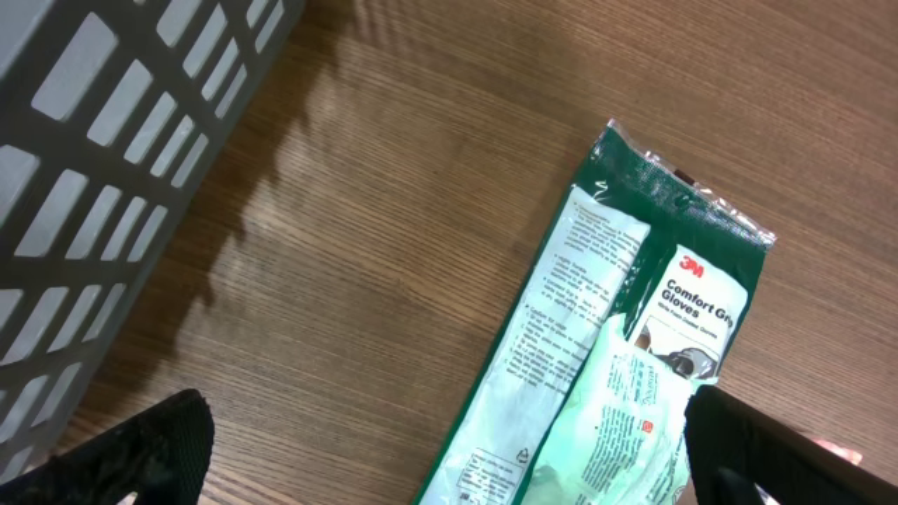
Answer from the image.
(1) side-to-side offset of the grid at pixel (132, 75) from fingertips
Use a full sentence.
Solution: The left/right gap between the gripper fingers and the grid at pixel (132, 75) measures 94 mm left.
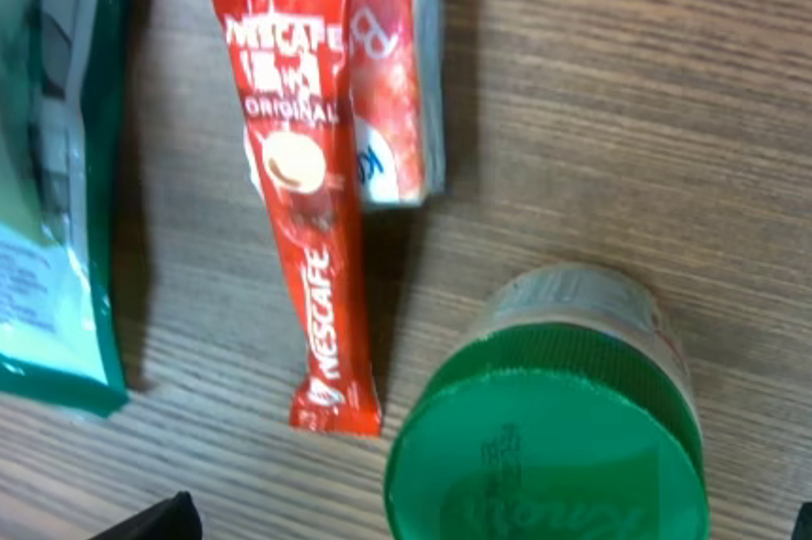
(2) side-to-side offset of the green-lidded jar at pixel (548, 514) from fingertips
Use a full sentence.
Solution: The left/right gap between the gripper fingers and the green-lidded jar at pixel (548, 514) measures 11 mm right.
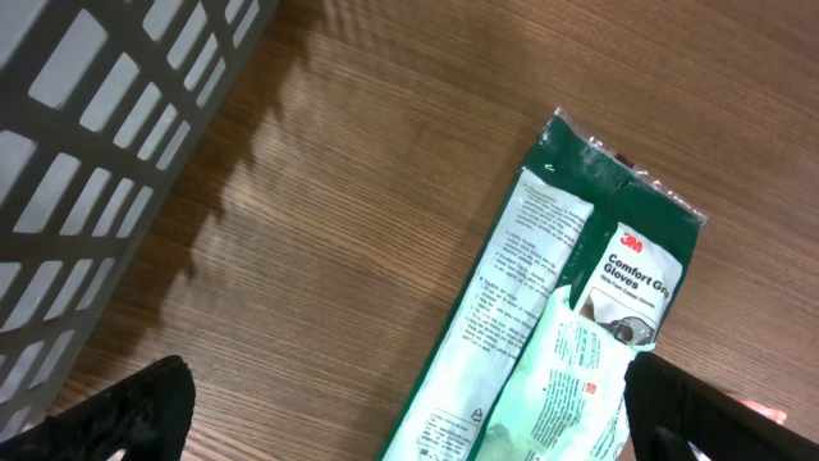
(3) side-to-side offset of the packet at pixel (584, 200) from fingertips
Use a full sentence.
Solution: The left/right gap between the gripper fingers and the packet at pixel (584, 200) measures 114 mm right.
